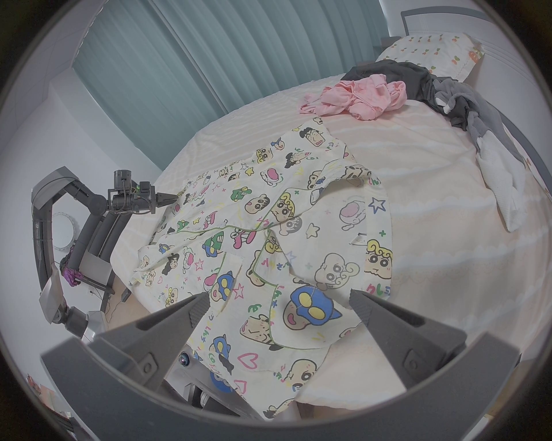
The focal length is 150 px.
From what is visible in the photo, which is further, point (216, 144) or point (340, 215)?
point (216, 144)

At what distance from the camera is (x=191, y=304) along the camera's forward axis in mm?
68

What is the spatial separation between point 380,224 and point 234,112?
1.347 meters

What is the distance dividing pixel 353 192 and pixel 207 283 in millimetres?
268

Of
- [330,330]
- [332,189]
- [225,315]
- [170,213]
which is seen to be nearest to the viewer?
[330,330]

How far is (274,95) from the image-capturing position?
35.07 inches

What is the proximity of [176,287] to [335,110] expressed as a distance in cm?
58.8

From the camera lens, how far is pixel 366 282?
135 mm

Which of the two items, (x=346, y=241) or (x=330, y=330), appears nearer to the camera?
(x=330, y=330)

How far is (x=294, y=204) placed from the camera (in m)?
0.230

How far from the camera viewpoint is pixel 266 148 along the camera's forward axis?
33.2 centimetres

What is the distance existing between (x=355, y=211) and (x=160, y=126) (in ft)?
7.382

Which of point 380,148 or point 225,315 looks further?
point 380,148

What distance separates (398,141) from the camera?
222 millimetres

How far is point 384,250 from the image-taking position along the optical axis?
145 mm

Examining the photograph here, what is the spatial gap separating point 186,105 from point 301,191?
1.819 m

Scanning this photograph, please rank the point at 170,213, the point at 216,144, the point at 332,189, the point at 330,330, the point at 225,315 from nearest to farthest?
the point at 330,330 < the point at 225,315 < the point at 332,189 < the point at 170,213 < the point at 216,144

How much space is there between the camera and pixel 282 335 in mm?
127

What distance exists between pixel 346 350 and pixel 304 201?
199mm

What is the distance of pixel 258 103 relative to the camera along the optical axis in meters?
0.902

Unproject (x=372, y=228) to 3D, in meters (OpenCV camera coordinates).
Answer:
(0.120, 0.010, 0.164)

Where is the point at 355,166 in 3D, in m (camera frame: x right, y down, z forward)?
(0.115, -0.077, 0.191)

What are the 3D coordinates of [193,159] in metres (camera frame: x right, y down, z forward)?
(-0.433, -0.319, 0.688)
